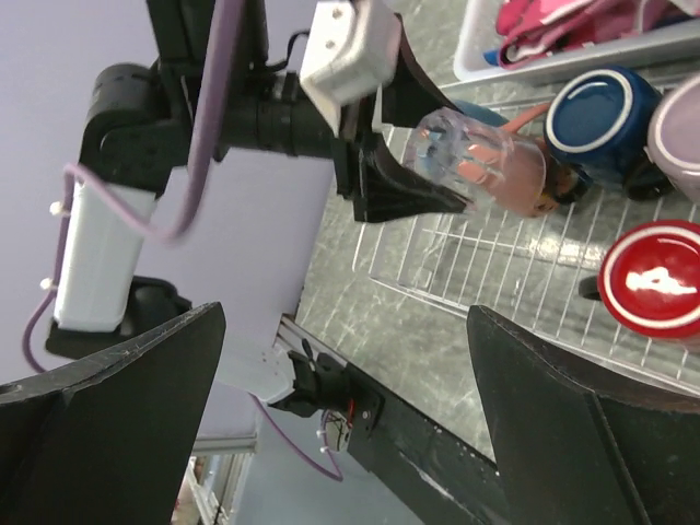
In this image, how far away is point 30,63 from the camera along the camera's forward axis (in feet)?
2.16

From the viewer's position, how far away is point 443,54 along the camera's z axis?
0.72m

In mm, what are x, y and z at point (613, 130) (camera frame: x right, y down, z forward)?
(198, -101, 331)

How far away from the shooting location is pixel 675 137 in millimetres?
297

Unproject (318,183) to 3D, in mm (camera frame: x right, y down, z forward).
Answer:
(-89, -173, 969)

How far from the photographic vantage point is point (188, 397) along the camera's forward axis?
121 millimetres

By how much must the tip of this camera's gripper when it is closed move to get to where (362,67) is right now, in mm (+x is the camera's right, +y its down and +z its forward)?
(8, -119, 73)

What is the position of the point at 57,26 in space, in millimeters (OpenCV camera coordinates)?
(-473, -367, 670)

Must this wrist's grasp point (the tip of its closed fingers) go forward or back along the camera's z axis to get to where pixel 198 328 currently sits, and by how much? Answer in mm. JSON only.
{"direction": "back", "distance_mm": 21}

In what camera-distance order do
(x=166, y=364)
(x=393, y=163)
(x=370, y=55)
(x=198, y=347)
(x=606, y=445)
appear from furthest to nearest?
(x=393, y=163), (x=370, y=55), (x=198, y=347), (x=166, y=364), (x=606, y=445)

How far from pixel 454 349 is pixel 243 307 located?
51.4 centimetres

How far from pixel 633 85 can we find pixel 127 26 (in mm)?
765

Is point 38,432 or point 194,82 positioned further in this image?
point 194,82

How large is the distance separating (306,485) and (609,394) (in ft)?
2.69

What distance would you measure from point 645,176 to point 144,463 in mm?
389

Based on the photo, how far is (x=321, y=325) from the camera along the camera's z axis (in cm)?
85.2

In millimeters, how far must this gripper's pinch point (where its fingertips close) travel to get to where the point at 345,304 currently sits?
657

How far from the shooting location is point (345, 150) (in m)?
0.29

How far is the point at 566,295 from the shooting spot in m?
0.47

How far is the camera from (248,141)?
0.32 m

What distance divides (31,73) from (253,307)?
55.6cm

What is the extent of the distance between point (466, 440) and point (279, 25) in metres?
0.83

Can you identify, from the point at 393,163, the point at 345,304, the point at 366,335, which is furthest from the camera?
the point at 345,304

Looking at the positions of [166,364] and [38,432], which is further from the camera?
[166,364]

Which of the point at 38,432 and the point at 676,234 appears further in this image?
the point at 676,234

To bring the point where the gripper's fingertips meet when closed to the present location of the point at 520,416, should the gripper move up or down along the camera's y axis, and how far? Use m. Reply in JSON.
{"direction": "down", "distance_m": 0.018}

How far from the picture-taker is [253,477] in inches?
37.28
